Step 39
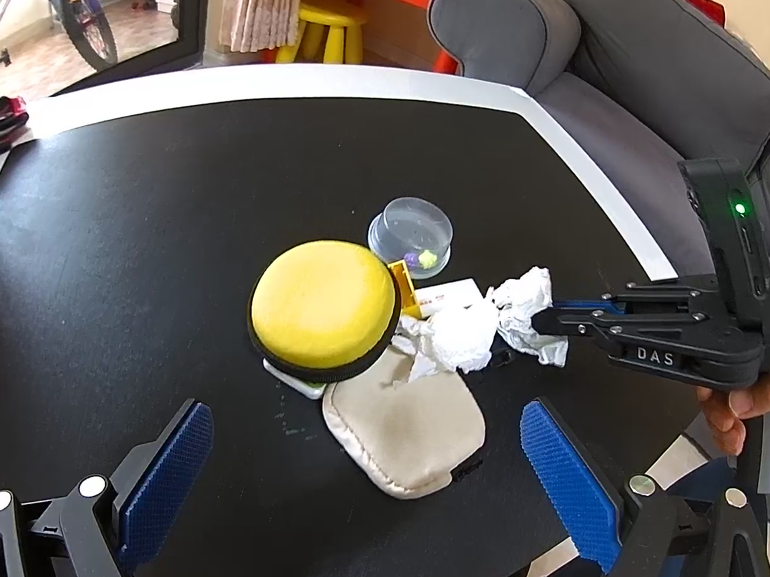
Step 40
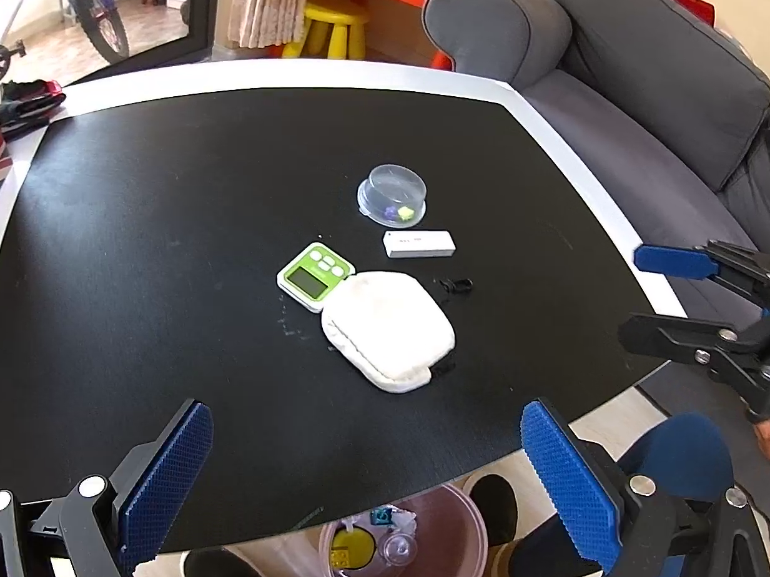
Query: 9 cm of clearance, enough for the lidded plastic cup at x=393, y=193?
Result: yes
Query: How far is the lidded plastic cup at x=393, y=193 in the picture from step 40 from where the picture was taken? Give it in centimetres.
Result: roughly 30.3 cm
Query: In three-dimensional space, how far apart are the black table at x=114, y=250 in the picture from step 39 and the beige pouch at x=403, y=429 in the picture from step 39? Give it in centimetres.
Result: roughly 21.6 cm
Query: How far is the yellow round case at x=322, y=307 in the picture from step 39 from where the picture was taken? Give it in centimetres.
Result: roughly 18.0 cm
